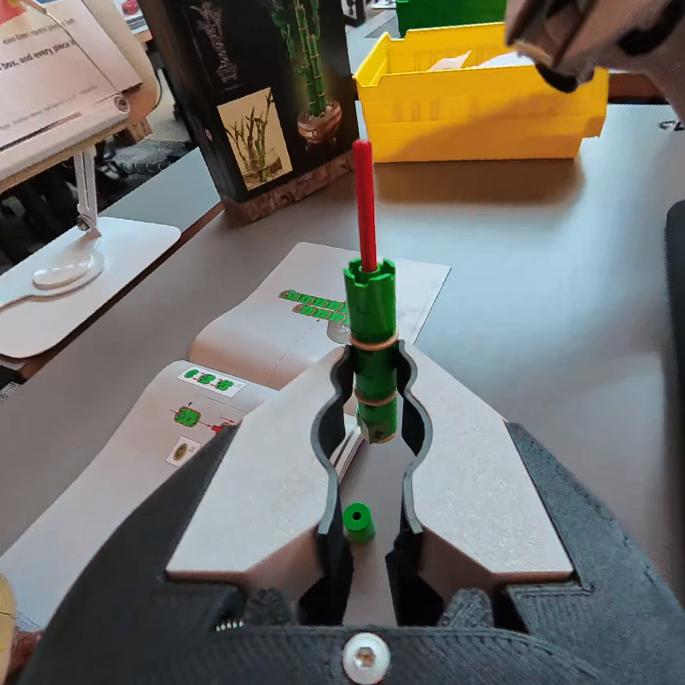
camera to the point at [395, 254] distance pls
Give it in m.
0.419 m

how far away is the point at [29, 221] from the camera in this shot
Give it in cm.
222.1 cm

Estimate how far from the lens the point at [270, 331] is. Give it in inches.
14.1 in

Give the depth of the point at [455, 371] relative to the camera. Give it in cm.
29.8 cm

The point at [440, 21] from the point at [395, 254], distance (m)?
0.559 m

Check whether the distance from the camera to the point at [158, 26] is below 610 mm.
yes

